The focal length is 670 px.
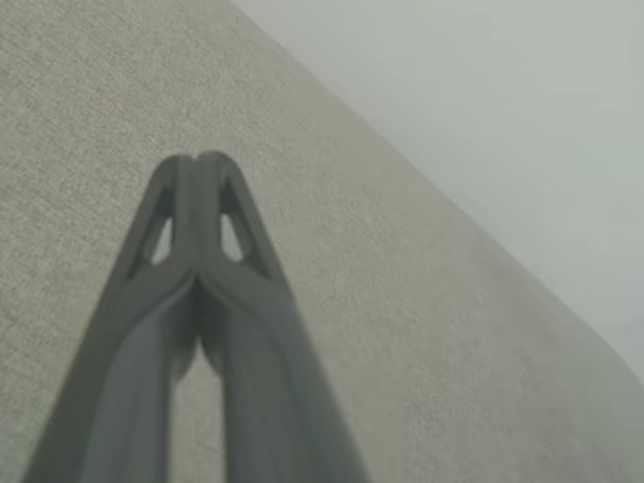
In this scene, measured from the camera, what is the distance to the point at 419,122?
74.3 centimetres

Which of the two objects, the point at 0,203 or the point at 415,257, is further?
the point at 415,257

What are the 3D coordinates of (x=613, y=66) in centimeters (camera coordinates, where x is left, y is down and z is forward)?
(-29.5, -18.0, 70.7)

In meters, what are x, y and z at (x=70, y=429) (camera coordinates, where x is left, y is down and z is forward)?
(0.023, 0.017, 0.063)

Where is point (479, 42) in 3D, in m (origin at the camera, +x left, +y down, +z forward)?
(-0.158, -0.199, 0.678)

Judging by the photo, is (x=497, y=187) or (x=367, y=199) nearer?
(x=367, y=199)

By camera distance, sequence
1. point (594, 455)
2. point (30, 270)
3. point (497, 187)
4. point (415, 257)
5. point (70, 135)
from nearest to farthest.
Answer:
point (30, 270)
point (70, 135)
point (415, 257)
point (594, 455)
point (497, 187)

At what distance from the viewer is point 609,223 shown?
34.22 inches

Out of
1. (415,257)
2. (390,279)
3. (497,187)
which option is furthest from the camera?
(497,187)

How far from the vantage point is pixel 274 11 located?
2.089 feet

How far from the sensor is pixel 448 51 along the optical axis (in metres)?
0.682

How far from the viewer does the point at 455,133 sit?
0.757m

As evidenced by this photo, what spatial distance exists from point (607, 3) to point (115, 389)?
0.702 meters

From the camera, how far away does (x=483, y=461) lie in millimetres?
371

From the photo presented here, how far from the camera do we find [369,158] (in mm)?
459

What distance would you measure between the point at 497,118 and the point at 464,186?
0.096 meters

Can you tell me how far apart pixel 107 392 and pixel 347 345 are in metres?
0.261

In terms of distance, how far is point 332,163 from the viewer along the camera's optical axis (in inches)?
16.10

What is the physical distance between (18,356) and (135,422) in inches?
5.78

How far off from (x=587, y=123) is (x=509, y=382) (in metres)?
0.421

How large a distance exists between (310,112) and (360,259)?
10.9 centimetres

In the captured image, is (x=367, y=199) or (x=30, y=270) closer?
(x=30, y=270)

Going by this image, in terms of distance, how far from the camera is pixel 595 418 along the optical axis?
533mm
